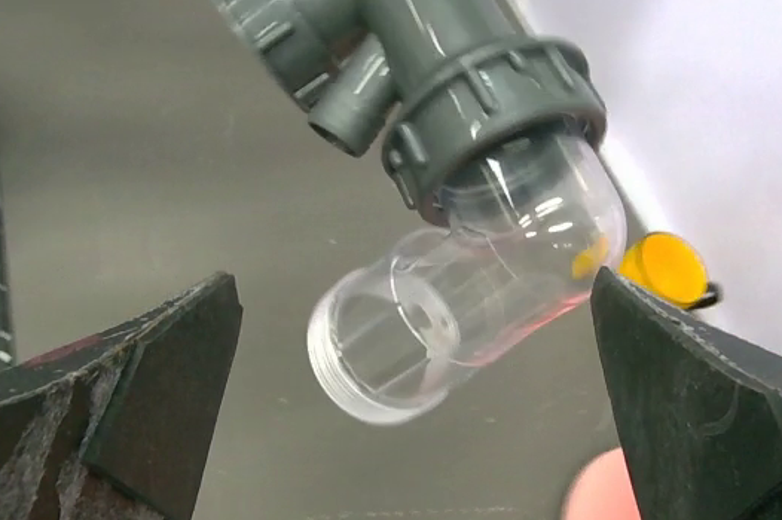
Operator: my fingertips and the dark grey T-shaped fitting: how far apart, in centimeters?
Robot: 9.4
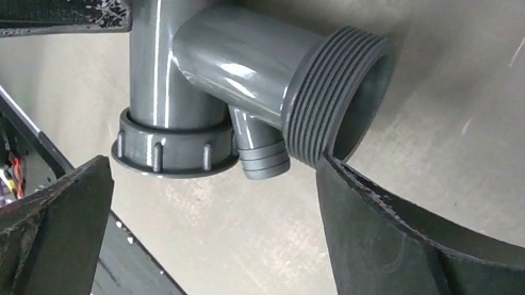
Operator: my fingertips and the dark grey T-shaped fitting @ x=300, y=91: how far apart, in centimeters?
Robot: 4.0
